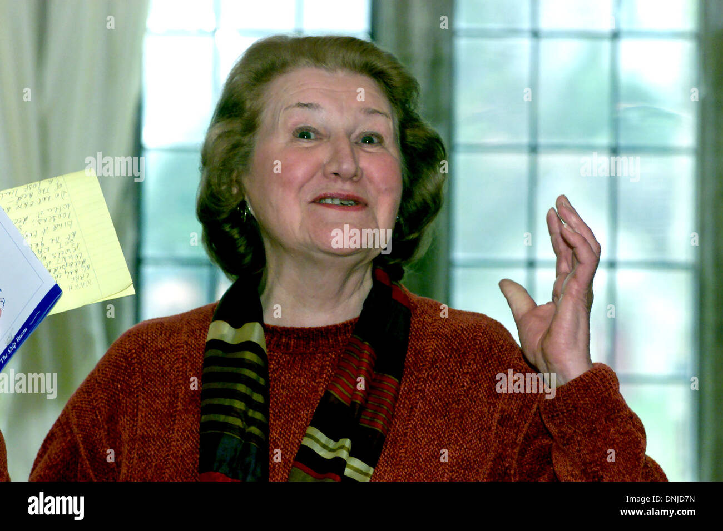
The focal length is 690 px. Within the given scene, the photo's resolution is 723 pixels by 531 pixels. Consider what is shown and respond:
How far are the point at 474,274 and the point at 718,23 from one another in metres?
1.32

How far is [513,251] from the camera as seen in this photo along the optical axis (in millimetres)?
2654

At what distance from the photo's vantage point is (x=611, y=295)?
264 cm

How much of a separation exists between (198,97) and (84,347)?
0.99m

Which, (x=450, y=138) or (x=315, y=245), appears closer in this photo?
(x=315, y=245)

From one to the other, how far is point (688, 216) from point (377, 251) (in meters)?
1.94

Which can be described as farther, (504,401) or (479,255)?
(479,255)

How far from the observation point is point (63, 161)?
2414 mm

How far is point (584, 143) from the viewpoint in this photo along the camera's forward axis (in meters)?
2.64

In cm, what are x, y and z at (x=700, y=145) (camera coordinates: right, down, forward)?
(128, -46, 260)

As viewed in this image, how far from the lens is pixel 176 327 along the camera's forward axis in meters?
1.15

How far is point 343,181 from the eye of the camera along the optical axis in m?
1.05

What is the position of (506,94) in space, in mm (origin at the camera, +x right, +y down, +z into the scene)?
(550, -649, 2613)

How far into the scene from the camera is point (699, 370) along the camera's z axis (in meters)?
2.60

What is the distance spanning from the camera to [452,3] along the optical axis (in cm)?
257

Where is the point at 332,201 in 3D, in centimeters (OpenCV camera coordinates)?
(-4, -10, 107)

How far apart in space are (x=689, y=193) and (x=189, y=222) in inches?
75.2

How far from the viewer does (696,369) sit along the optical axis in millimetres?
2613

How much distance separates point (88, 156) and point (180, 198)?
35 cm

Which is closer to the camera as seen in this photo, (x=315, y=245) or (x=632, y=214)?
(x=315, y=245)

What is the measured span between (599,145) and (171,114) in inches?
64.1
